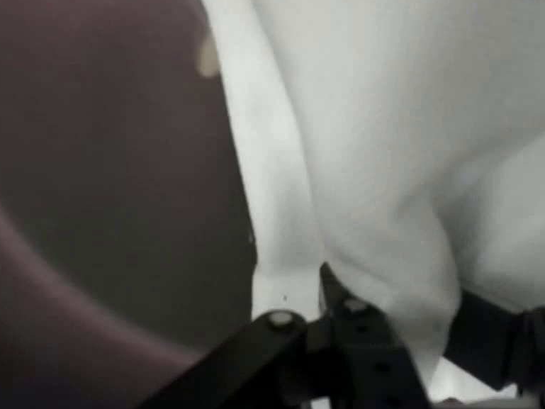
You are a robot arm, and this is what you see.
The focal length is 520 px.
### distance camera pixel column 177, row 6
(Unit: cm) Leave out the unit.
14.1

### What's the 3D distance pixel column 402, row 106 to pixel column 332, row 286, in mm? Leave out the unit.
50

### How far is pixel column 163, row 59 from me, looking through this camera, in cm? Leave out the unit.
14.8

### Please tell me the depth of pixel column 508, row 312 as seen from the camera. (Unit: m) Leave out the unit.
0.125

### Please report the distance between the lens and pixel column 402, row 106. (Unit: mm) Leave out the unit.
125

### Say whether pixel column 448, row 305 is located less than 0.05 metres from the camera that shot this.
no

